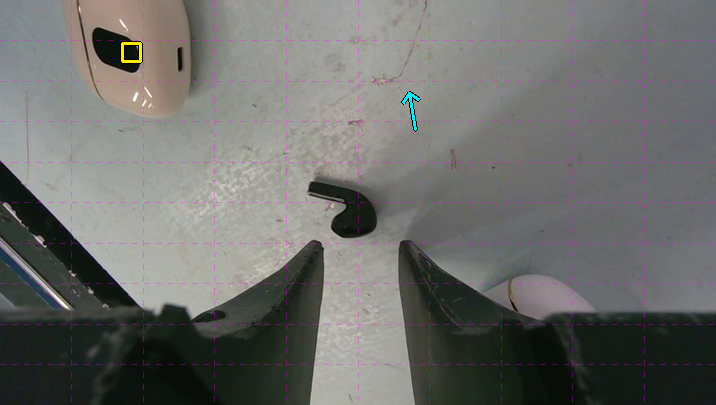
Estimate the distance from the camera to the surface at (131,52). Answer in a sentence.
That's 12.3 cm.
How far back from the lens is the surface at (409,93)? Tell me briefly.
Close to 12.1 cm.
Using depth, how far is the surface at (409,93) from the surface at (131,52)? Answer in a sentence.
They're about 9.6 cm apart.
